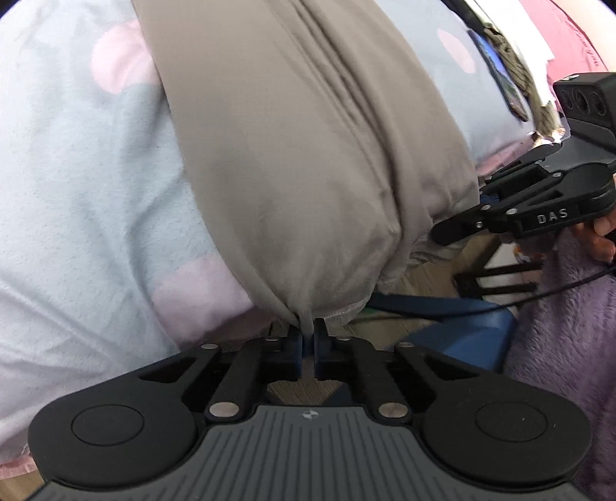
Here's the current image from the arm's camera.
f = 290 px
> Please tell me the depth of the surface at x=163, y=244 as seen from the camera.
9.7 centimetres
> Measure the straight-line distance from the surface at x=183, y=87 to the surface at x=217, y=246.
7.0 centimetres
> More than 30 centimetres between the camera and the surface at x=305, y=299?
No
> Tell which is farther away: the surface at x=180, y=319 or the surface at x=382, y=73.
The surface at x=382, y=73
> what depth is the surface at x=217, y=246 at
10.5 centimetres
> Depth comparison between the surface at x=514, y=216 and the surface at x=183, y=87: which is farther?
The surface at x=514, y=216
